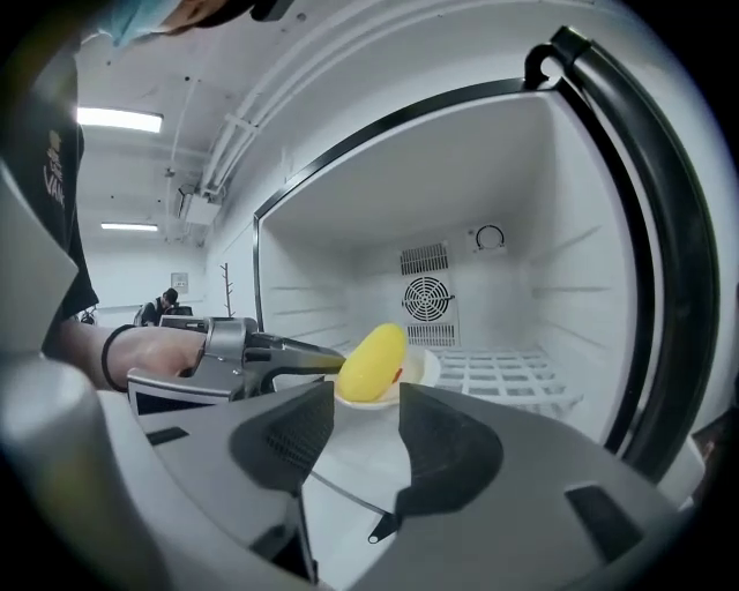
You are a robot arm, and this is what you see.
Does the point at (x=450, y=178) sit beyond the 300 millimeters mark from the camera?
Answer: no
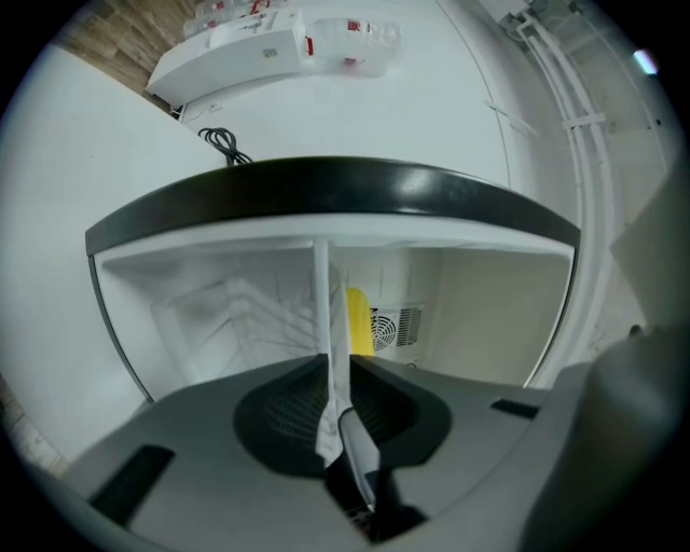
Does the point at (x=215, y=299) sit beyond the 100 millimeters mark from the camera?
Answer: yes
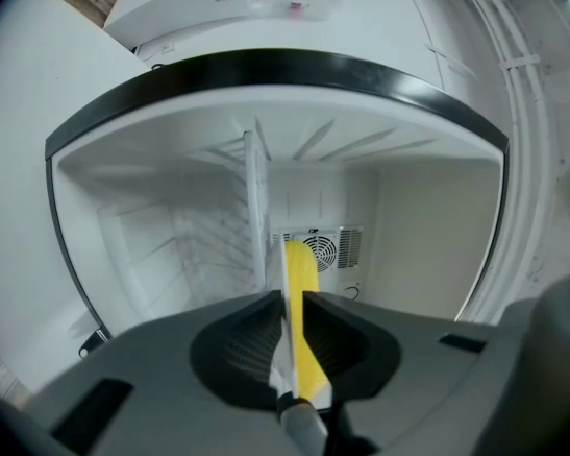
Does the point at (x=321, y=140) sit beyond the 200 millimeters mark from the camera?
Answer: no
